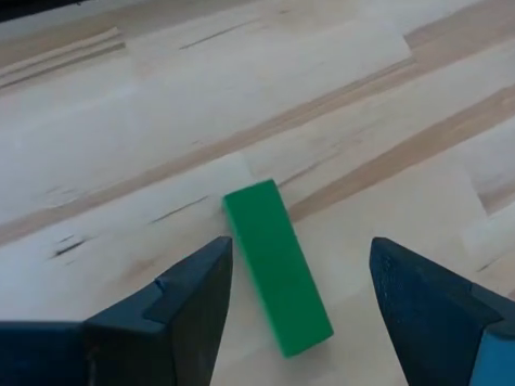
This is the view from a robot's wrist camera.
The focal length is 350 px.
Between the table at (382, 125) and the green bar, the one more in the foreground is the green bar.
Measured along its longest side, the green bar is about 74 millimeters.
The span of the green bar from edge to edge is 25 millimeters.
